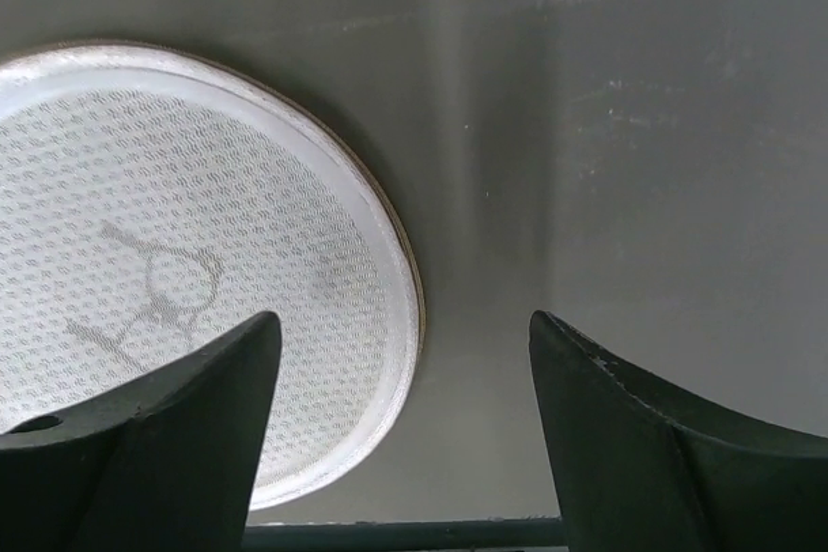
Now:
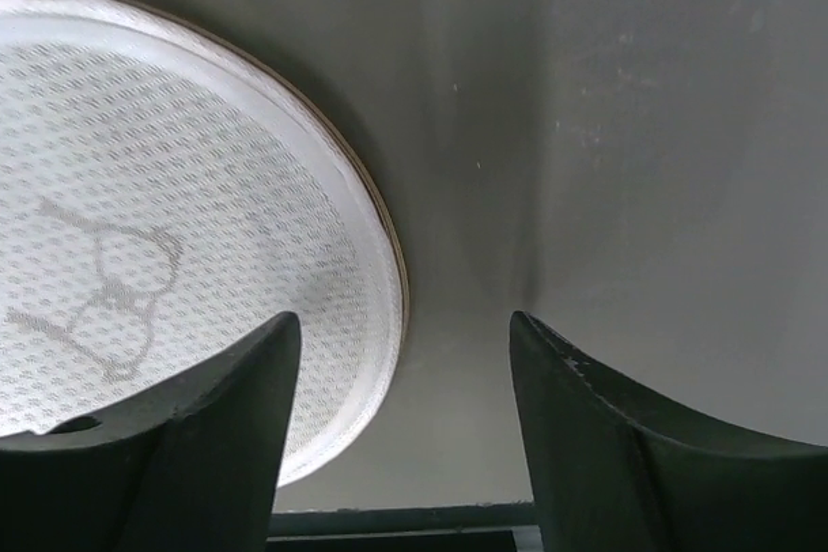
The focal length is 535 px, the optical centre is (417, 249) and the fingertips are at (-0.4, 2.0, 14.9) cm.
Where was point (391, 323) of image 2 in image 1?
[408, 337]
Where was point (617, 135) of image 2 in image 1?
[611, 167]
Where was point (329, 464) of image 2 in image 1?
[349, 473]
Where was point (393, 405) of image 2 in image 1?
[411, 416]
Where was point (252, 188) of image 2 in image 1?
[287, 213]
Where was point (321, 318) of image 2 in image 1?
[344, 333]
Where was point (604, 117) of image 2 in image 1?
[598, 152]
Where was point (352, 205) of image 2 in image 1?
[375, 229]
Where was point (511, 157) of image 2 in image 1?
[517, 187]
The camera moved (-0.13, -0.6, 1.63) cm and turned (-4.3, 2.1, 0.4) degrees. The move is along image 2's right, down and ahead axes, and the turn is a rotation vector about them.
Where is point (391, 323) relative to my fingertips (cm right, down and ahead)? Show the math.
In image 1: (408, 337)
Lens distortion: small
Without the rotation = (408, 337) rotated by (4.3, -2.1, -0.4) degrees = (389, 296)
Shift in y = 296 - 323 = -27 px
Pixels from centre = 296 - 249 = 47 px
Depth = (focal length · move down - pixels from centre · move ahead) / shift = (535 · (-0.6) - 47 · 1.63) / (-27) = (-321 - 76.61) / (-27) = -397.61 / (-27) = 14.7 cm
Right of the camera = (x - centre x) · depth / focal length = (391 - 417) · 14.7 / 535 = -0.7 cm
Down from the camera = (y - centre y) · depth / focal length = (323 - 249) · 14.7 / 535 = 2.0 cm
Offset = (right, down, depth) - fingertips = (-0.7, 2.0, 14.7) - (-0.4, 2.0, 14.9) = (-0.3, 0.0, -0.2) cm
Between the fingers? yes
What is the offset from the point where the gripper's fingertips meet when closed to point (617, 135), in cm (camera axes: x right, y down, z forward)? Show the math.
In image 1: (611, 167)
Lens distortion: small
Without the rotation = (611, 167) rotated by (4.3, -2.1, -0.4) degrees = (591, 125)
Shift in x = 591 - 617 = -26 px
Pixels from centre = 591 - 417 = 174 px
Depth = (focal length · move right - pixels from centre · move ahead) / shift = (535 · (-0.13) - 174 · 1.63) / (-26) = (-69.55 - 283.62) / (-26) = -353.17 / (-26) = 13.6 cm
Right of the camera = (x - centre x) · depth / focal length = (617 - 417) · 13.6 / 535 = 5.1 cm
Down from the camera = (y - centre y) · depth / focal length = (135 - 249) · 13.6 / 535 = -2.9 cm
Offset = (right, down, depth) - fingertips = (5.1, -2.9, 13.6) - (-0.4, 2.0, 14.9) = (5.5, -4.9, -1.3) cm
Between the fingers? no
